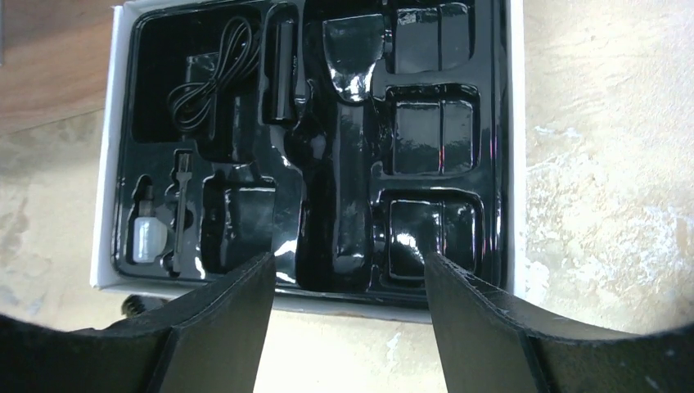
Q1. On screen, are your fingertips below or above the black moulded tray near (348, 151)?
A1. below

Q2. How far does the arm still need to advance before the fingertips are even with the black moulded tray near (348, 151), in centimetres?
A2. approximately 8.8cm

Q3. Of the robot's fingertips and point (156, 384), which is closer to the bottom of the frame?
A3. point (156, 384)

